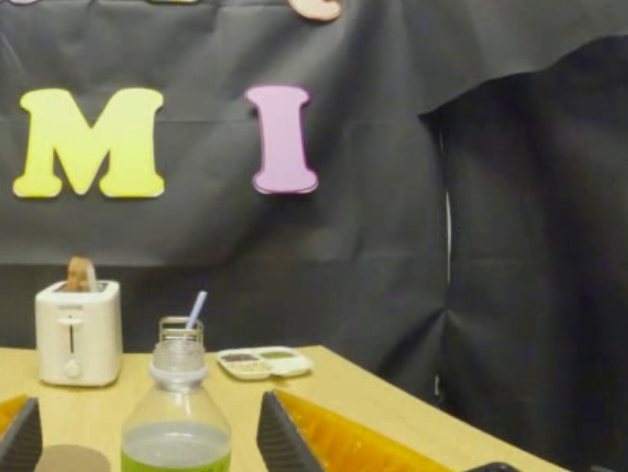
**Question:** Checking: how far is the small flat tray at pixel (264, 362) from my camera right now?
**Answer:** It's about 74.6 cm away.

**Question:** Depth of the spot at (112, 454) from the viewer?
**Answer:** Around 37.7 cm.

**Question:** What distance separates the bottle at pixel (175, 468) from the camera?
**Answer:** Approximately 18.2 cm.

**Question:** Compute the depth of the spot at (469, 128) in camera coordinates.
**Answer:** The spot at (469, 128) sits about 96.6 cm away.

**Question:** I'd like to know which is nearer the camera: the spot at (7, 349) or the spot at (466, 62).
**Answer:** The spot at (7, 349), by the look of it.

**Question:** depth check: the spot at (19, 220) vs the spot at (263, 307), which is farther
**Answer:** The spot at (263, 307) is farther.

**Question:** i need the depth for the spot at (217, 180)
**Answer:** Its depth is about 93.0 cm.

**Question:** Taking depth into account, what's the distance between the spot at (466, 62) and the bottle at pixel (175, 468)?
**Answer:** approx 101.2 cm

